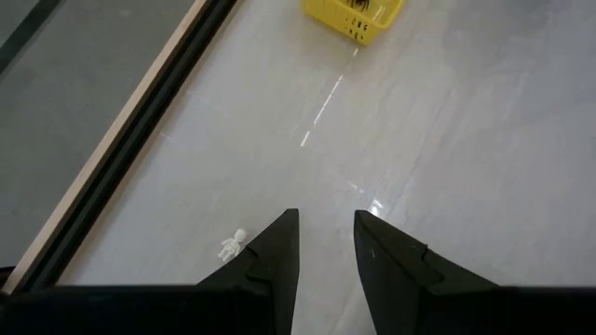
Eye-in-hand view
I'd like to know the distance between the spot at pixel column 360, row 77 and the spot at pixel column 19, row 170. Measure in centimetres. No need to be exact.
Looks like 140 centimetres.
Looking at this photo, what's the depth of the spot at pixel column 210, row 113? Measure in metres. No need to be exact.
The camera is 0.33 metres from the spot at pixel column 210, row 113.
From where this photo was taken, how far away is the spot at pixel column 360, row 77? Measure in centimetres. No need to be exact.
It's roughly 34 centimetres from the lens.
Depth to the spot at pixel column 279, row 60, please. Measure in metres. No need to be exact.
I'd say 0.34 metres.
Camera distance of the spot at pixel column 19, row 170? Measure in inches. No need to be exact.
Depth: 45 inches.
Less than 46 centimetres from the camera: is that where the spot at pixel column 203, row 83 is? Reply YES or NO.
YES
